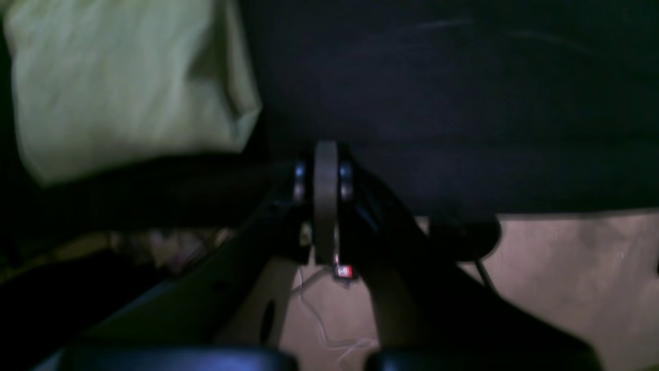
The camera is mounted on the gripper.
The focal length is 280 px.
distance to the point at (238, 134) minus distance to the point at (458, 103) (cm): 3.5
distance to the point at (59, 99) minus distance to the point at (538, 97) (cm): 5.4
distance to the point at (119, 40) minus distance to the point at (347, 182) (cm): 10.3
the point at (276, 120) distance from lens (cm): 20.1
direct distance the point at (238, 134)–the point at (119, 40) (cm): 10.3
line length the point at (347, 182) to the point at (59, 99) (cm): 25.7
